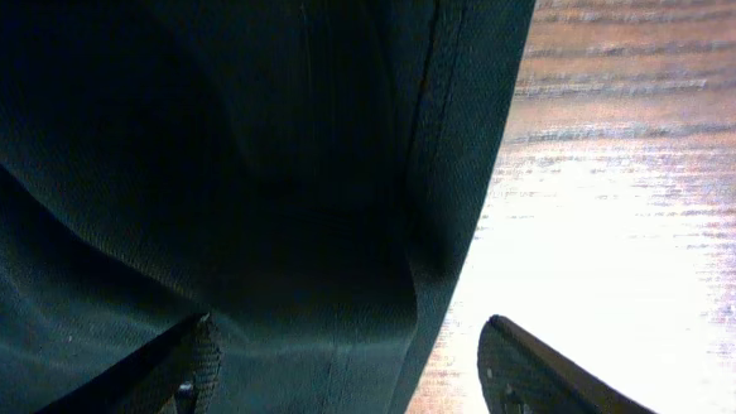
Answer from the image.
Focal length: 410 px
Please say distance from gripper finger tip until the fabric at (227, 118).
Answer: Around 2.3 inches.
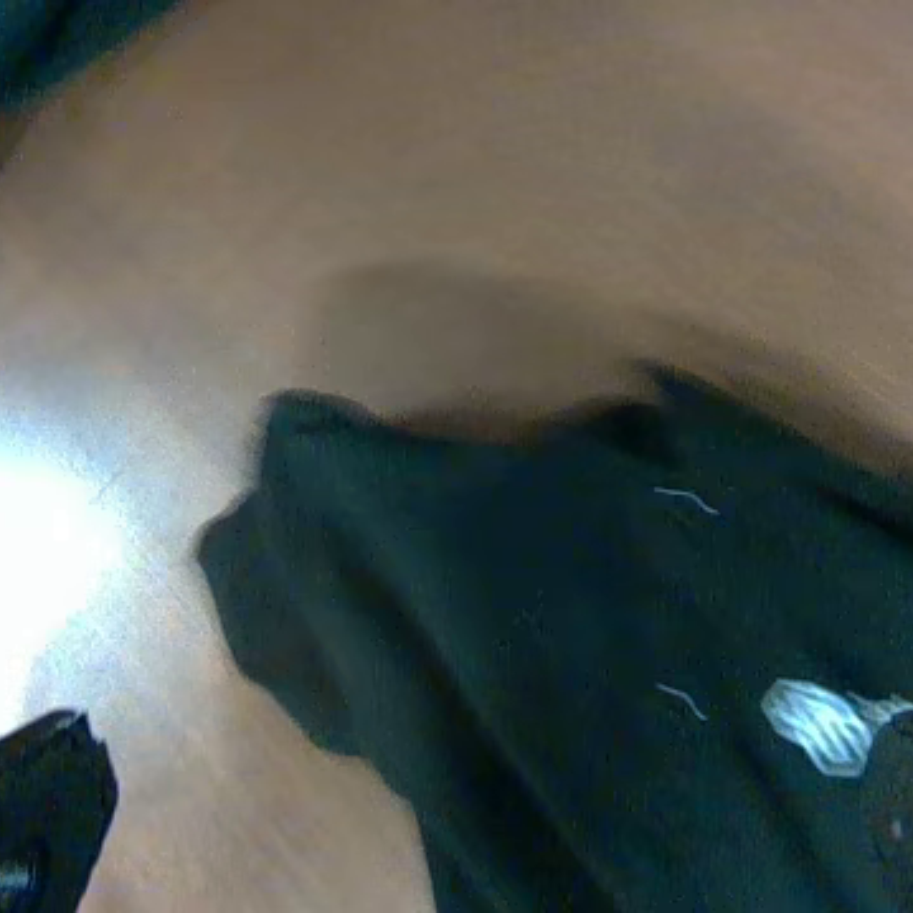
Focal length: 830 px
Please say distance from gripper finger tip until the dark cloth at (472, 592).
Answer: Around 8.4 inches.
